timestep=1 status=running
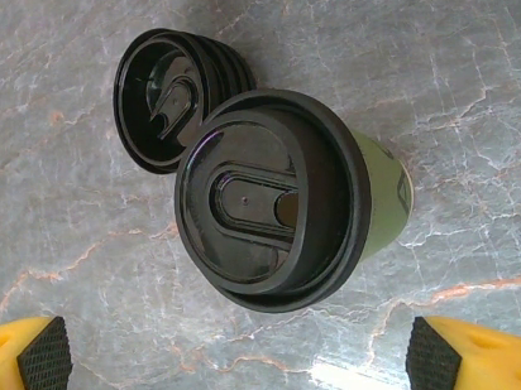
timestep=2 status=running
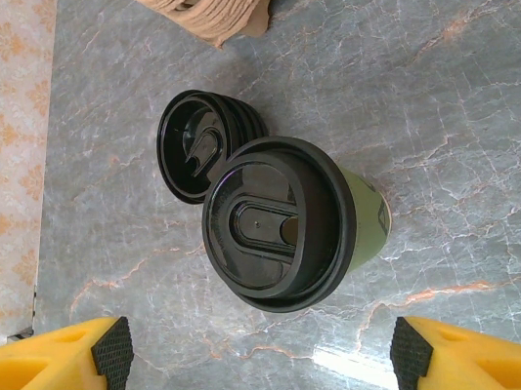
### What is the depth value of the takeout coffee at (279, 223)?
18.2 cm

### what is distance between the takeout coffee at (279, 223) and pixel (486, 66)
17.3 cm

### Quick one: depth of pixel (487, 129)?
23.7 cm

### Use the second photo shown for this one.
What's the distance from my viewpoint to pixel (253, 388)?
33.1 cm

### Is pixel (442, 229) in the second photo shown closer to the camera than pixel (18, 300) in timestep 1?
yes

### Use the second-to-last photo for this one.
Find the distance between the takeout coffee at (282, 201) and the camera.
18.6 cm

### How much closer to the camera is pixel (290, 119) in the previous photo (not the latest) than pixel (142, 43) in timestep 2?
25.3 cm

